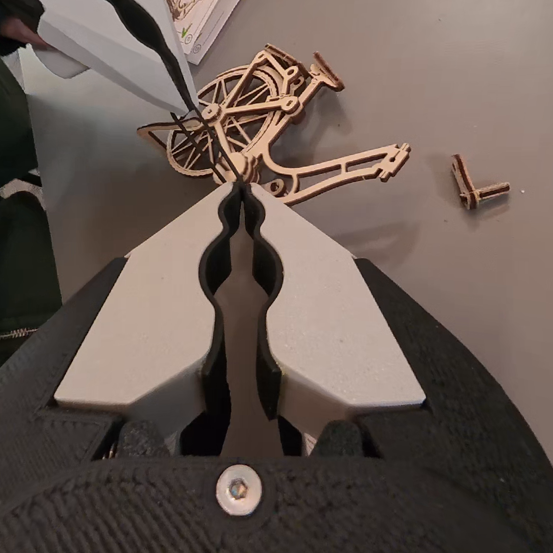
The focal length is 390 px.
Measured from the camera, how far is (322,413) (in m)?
0.072

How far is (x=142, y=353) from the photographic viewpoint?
74 millimetres

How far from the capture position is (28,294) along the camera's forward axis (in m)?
0.292

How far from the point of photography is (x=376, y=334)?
81mm

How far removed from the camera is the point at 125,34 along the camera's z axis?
0.439 feet

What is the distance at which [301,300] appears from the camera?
0.087 meters

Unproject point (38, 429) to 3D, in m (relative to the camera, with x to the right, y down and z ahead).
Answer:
(-0.038, 0.023, 0.062)

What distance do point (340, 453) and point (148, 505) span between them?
0.090 ft

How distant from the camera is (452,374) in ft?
0.247

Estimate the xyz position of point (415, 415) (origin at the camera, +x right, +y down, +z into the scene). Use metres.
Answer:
(0.022, 0.021, 0.069)

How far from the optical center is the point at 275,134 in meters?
0.165

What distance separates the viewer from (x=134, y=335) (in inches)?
3.02

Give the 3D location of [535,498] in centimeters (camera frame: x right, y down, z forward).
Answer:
(3.4, 2.9, 6.1)

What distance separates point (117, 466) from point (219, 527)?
0.016 metres

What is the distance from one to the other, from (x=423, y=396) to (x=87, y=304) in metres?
0.067
